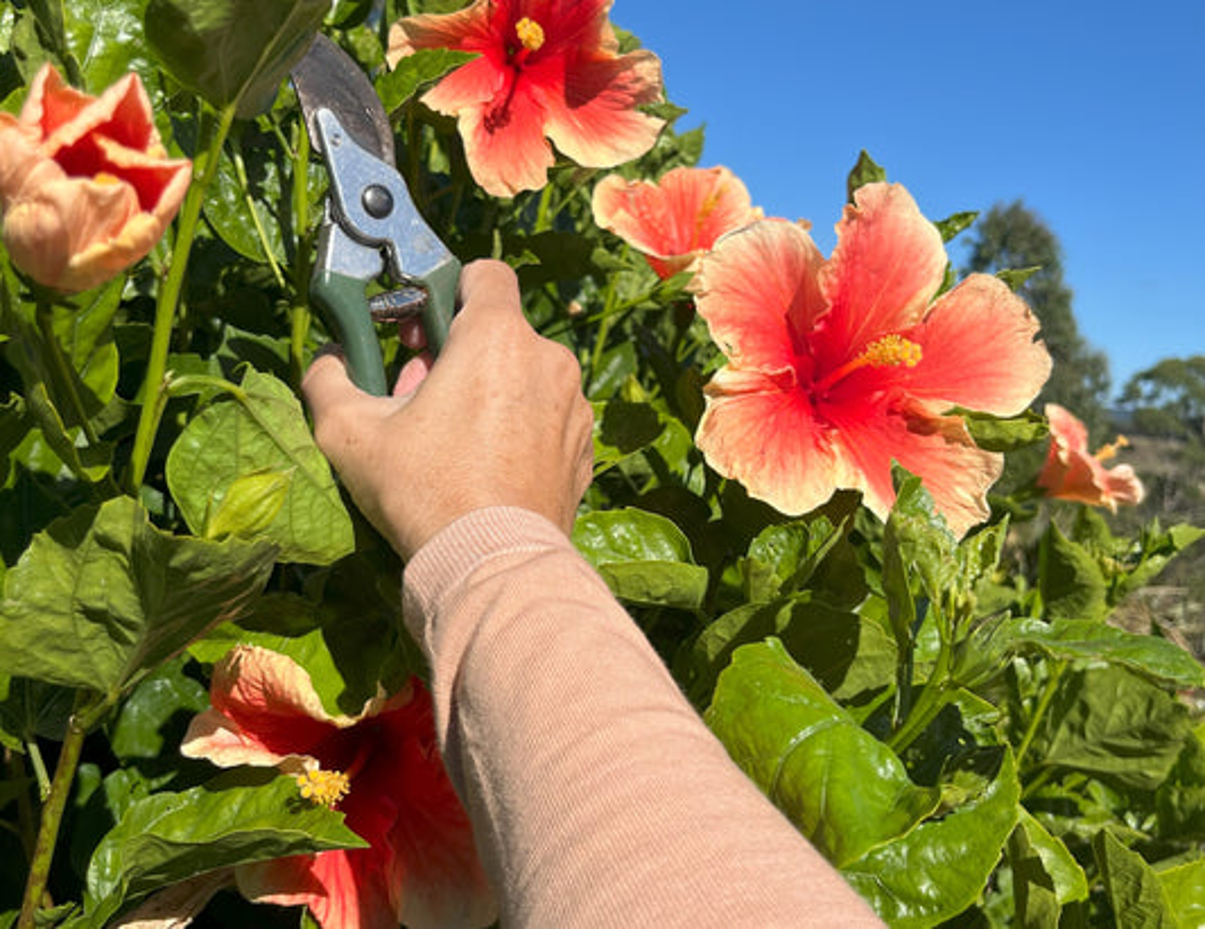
**Could you check which is nearer to the camera, the green leaf at (209, 835) or pixel (512, 148)?
A. pixel (512, 148)
B. the green leaf at (209, 835)**
B

**is the pruning shears behind pixel (591, 667) depth-wise
A. Yes
B. No**
A

**In this picture, how far from the camera is pixel (98, 315)?
A. 28 centimeters
B. 42 centimeters
C. 61 centimeters**
C

**Estimate the camera's range to pixel (557, 502).
A. 65 centimeters
B. 38 centimeters
C. 112 centimeters
D. 22 centimeters**
A

**Estimate the true distance between the green leaf at (209, 835) and pixel (98, 315).
A. 18 centimeters
B. 5 centimeters
C. 10 centimeters
D. 3 centimeters**
A

**Distance from the pruning shears at (369, 220) to pixel (512, 148)?
A. 21 centimeters
B. 6 centimeters
C. 11 centimeters
D. 3 centimeters**
C

